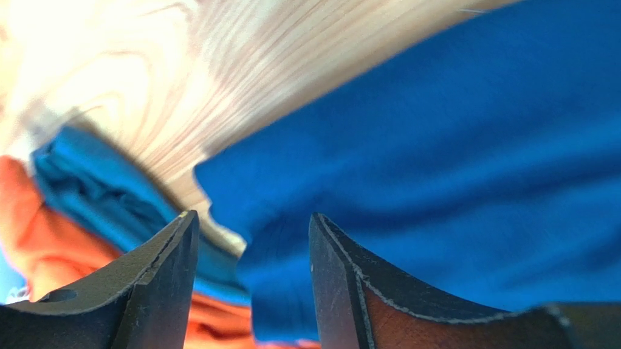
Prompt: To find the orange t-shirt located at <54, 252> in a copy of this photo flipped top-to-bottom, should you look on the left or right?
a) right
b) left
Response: b) left

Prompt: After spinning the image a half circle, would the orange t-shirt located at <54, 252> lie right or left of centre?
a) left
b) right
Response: b) right

